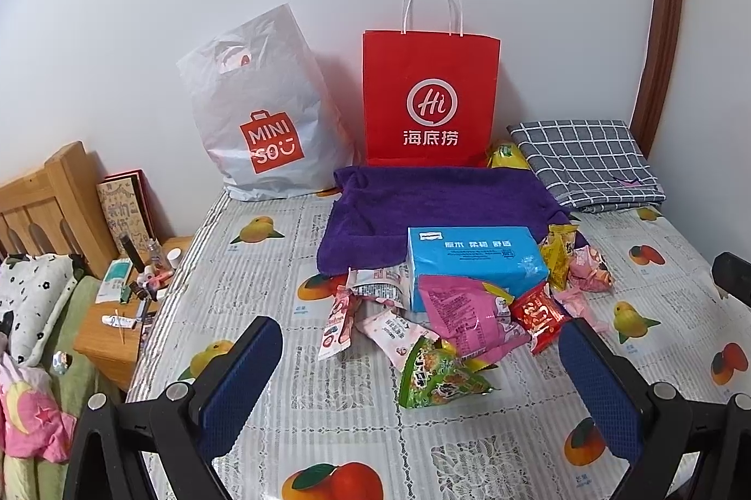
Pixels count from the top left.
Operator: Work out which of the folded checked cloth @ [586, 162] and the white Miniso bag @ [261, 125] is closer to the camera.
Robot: the white Miniso bag
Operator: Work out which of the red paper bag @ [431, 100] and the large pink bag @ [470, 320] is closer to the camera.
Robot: the large pink bag
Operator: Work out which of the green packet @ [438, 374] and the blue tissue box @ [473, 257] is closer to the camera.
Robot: the green packet
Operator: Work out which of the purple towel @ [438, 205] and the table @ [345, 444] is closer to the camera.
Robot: the table
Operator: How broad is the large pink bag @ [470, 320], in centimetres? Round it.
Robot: 7 centimetres
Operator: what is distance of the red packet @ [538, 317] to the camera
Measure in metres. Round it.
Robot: 0.32 metres
